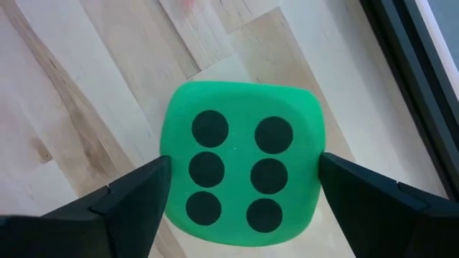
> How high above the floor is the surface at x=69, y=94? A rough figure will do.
0cm
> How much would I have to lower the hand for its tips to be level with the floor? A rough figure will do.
8cm
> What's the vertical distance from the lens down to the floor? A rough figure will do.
18cm
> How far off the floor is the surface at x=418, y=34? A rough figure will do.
2cm
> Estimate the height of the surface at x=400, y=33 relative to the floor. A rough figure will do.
2cm
